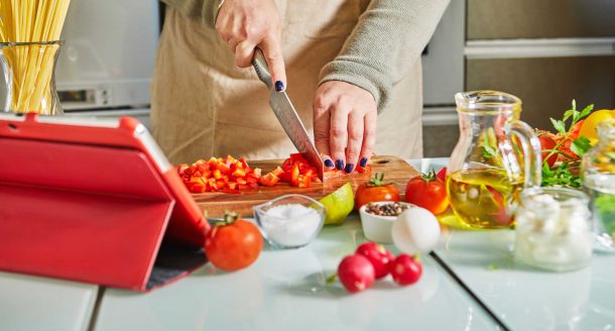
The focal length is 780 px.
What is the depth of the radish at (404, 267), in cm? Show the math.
Opposite edges: (389, 269), (423, 269)
Actual span ≈ 4.3 cm
Span in pixels = 423 - 389 = 34 px
Depth = focal length * actual span / span in pixels = 780 * 4.3 / 34 = 98.6 cm
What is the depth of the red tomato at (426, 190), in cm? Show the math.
Opposite edges: (404, 193), (447, 193)
Actual span ≈ 7.1 cm
Span in pixels = 447 - 404 = 43 px
Depth = focal length * actual span / span in pixels = 780 * 7.1 / 43 = 128.8 cm
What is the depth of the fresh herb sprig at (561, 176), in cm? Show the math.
Opposite edges: (542, 174), (580, 177)
Actual span ≈ 6.5 cm
Span in pixels = sqrt((580 - 542)^2 + (177 - 174)^2) = 38 px
Depth = focal length * actual span / span in pixels = 780 * 6.5 / 38 = 133.4 cm
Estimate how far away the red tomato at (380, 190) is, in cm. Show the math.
Opposite edges: (355, 200), (398, 191)
Actual span ≈ 7.5 cm
Span in pixels = sqrt((398 - 355)^2 + (200 - 191)^2) = 44 px
Depth = focal length * actual span / span in pixels = 780 * 7.5 / 44 = 133.0 cm
